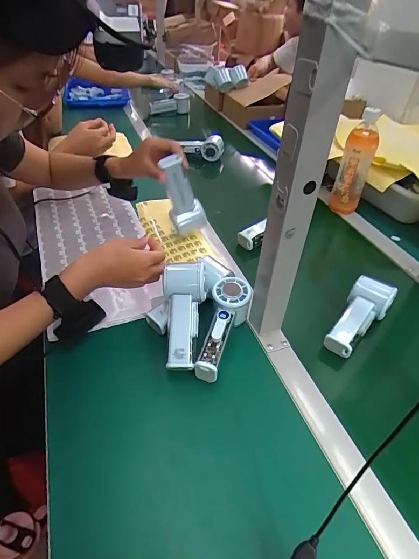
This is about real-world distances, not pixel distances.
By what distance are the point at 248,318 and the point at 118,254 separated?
218 mm

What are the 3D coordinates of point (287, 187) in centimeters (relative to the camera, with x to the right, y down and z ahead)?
(8.3, -9.8, 37.5)

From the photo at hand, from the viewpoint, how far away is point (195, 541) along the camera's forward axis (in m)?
0.34

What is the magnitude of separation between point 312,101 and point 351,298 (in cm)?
35.5

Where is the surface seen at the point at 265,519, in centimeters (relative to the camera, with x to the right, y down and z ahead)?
(5.6, 24.1, 35.0)

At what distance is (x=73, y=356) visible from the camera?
1.649 ft

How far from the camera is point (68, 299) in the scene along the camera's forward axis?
0.49m

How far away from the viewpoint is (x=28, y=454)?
0.68 meters

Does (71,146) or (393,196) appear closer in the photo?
(393,196)

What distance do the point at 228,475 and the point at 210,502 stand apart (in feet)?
0.11

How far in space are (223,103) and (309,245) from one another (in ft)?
2.42

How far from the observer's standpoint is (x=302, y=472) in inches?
15.01

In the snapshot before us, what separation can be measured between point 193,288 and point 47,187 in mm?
503

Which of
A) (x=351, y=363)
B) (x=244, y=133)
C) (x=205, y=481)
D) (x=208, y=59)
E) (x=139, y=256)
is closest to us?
(x=205, y=481)

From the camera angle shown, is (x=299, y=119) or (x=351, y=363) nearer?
(x=299, y=119)

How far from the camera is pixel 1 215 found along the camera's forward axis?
1.570 ft

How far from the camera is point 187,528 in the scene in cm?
34.8

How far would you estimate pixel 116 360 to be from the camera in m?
0.50

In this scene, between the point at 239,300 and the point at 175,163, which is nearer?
the point at 239,300

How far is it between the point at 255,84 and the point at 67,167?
94.7cm

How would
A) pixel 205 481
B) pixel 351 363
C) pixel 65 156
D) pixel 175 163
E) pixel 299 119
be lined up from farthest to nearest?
pixel 351 363, pixel 65 156, pixel 175 163, pixel 205 481, pixel 299 119

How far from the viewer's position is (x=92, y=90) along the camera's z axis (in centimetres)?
145.1

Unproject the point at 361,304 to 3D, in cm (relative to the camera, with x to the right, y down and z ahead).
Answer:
(24.3, 3.9, 55.9)
